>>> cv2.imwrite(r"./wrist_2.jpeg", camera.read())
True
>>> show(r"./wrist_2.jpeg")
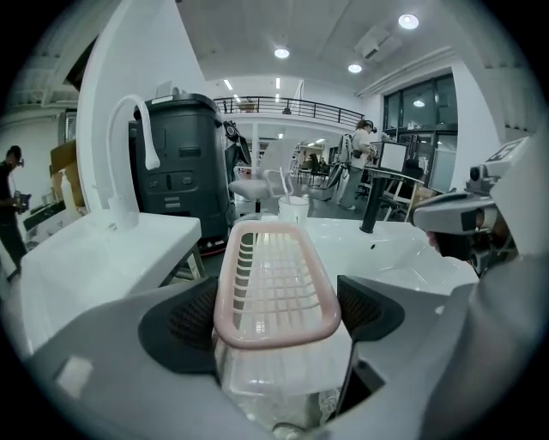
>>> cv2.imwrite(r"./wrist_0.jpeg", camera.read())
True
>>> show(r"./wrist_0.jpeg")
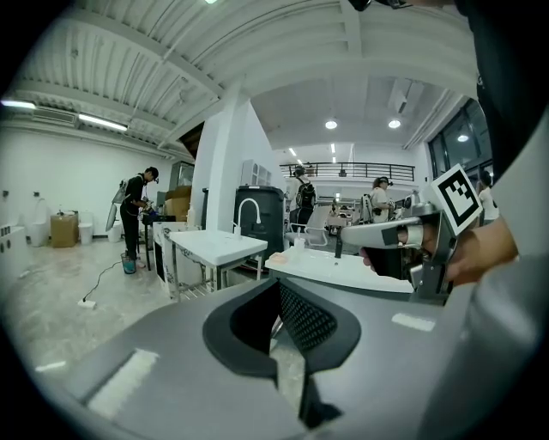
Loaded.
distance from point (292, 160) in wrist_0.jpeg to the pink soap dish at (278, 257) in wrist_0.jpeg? 290.3 in
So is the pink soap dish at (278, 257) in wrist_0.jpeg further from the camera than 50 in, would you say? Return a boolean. false
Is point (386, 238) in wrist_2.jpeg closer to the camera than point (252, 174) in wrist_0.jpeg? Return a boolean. true
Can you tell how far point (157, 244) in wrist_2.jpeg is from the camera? 8.4 in
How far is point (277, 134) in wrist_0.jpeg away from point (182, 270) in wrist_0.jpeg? 291.6 in
